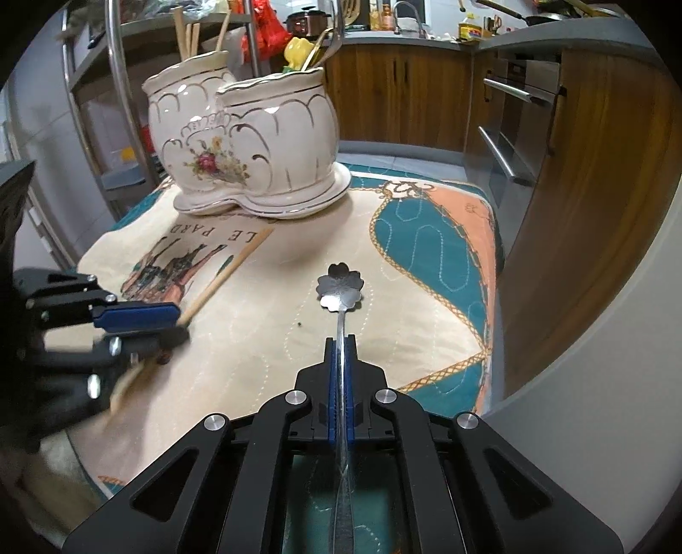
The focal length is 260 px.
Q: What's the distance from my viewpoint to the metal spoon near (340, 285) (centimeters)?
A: 15.1 cm
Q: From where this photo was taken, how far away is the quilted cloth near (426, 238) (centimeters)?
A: 18.2 cm
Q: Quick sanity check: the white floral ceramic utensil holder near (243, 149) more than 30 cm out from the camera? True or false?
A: false
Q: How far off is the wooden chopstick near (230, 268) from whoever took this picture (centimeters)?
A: 17.8 cm
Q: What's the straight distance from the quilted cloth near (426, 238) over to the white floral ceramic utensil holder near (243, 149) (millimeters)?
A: 142 mm
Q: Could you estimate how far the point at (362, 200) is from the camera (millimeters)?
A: 224 mm
